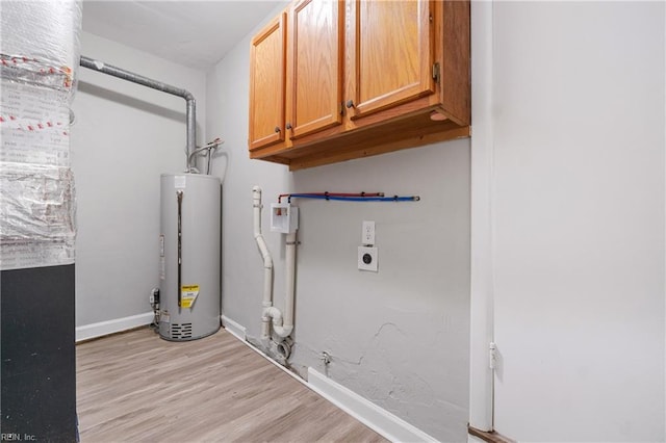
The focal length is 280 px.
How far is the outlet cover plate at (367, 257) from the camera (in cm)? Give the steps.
Opposite edges: (367, 246), (367, 271)
Real span ≈ 13.5 cm
Span in pixels = 271 - 246 = 25 px
Distance from the camera = focal length × real span / span in pixels = 280 × 13.5 / 25 = 151.2 cm
